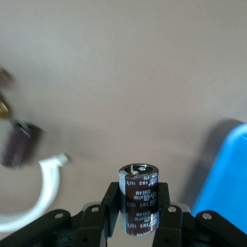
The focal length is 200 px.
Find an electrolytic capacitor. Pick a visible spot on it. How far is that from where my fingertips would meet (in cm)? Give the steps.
Where the fingertips would meet: pixel (138, 201), depth ≈ 16.4 cm
Electrolytic capacitor: pixel (139, 199), depth ≈ 13.9 cm
Ahead = object depth − fingertip depth = 13.9 − 16.4 = -2.5 cm
Right of the fingertips ≈ 0.2 cm
Down from the fingertips ≈ -1.1 cm
Distance = √(ahead² + right² + down²) = √((-2.5)² + 0.2² + (-1.1)²) = 2.7 cm
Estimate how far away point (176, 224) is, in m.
0.101
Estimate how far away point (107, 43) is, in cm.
27.5
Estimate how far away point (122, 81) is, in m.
0.284
